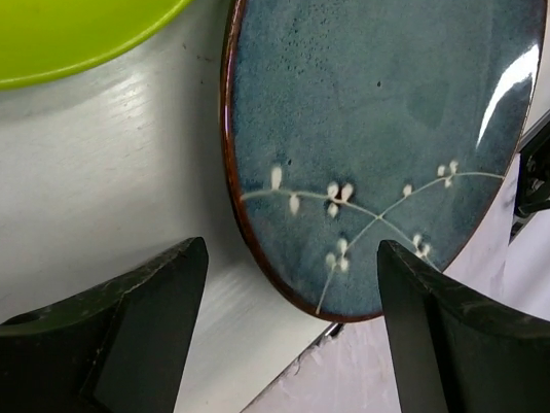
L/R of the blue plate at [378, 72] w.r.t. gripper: right
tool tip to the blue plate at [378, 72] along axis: 0.078m
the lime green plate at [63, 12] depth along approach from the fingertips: 0.014m
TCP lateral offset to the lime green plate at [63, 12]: left by 0.053m
